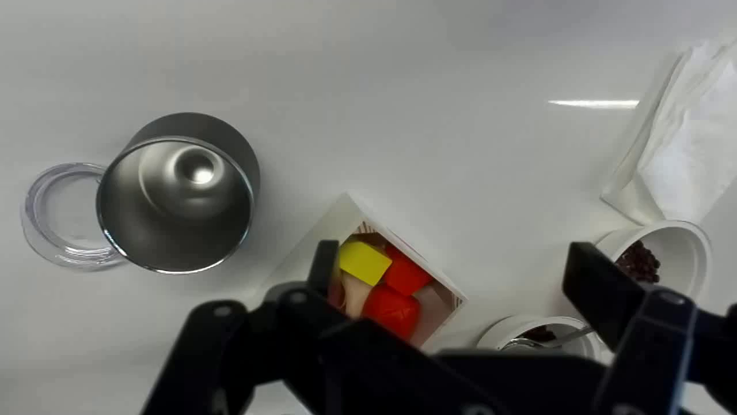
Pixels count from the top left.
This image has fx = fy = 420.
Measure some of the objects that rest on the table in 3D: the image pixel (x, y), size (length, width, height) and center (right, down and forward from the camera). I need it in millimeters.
1. stainless steel tumbler: [181, 196], [91, 86, 91], [-121, -14, 286] mm

